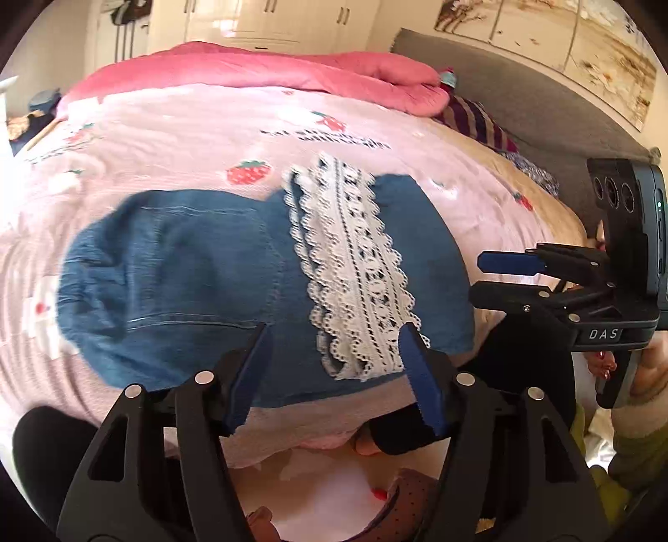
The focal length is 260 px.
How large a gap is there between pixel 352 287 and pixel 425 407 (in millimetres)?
124

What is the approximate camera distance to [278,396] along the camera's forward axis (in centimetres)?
14.0

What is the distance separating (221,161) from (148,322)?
26.5 cm

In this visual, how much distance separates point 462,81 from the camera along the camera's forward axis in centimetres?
120.2

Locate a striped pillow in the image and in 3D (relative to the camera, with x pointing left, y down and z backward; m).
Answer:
(480, 121), at (-0.688, -0.678, -0.922)

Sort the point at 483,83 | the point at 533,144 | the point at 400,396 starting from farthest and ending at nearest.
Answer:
the point at 483,83 → the point at 533,144 → the point at 400,396

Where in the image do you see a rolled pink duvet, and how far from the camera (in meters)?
[250, 71], 0.575 meters

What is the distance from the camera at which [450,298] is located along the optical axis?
0.226m

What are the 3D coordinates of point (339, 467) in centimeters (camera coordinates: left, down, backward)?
(-1.3, 47.3, -46.2)

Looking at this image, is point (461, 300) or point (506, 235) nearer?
point (461, 300)

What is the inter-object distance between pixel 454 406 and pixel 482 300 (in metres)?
0.101

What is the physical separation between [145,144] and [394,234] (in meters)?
0.401

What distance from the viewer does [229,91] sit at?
0.527 metres

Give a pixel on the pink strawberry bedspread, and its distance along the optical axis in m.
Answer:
(167,137), 0.321 m

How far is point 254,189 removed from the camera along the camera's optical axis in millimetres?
272

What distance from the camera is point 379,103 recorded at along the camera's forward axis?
794 mm

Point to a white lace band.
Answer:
(355, 267)

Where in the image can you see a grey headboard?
(542, 104)

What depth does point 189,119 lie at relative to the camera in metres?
0.383

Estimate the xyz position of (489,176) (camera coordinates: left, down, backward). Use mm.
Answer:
(-371, -212, -506)

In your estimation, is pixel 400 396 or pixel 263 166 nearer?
pixel 400 396

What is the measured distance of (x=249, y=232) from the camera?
0.193 meters
